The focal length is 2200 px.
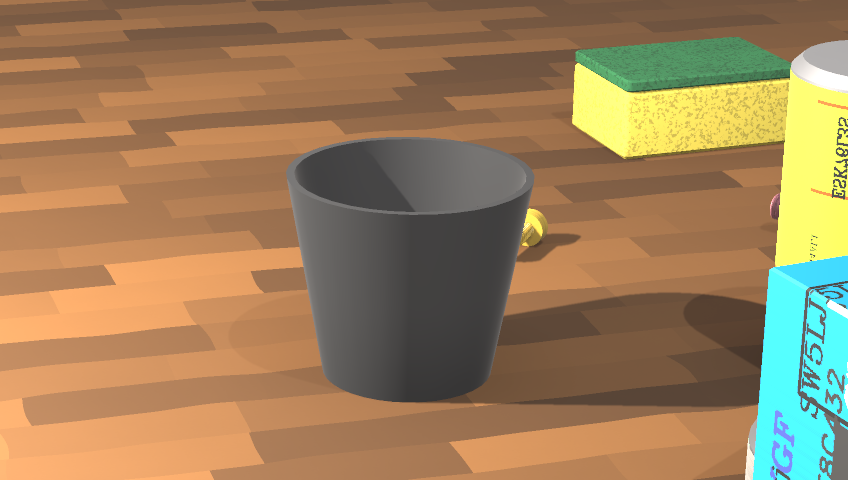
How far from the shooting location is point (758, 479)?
609mm

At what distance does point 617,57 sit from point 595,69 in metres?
0.016

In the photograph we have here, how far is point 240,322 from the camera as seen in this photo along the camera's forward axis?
87.3 centimetres

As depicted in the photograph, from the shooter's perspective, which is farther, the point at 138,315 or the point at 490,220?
the point at 138,315

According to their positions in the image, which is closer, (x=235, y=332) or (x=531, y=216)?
(x=235, y=332)

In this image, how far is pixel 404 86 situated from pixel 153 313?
0.350m

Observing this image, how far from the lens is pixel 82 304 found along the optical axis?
34.93 inches

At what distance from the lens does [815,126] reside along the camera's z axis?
31.00 inches

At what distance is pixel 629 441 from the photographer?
2.545 feet

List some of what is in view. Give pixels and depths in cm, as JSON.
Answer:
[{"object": "sponge", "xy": [681, 96], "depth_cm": 108.0}]

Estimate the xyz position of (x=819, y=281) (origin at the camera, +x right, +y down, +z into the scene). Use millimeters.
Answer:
(104, 11, 581)

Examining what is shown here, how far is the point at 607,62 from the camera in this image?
3.603 feet

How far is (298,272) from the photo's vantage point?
3.039 feet

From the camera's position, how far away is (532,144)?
110.2 centimetres

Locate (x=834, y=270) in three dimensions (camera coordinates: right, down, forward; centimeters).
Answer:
(11.0, 0.8, 58.9)

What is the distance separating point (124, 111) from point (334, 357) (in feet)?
1.219

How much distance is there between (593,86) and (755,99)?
0.265 feet
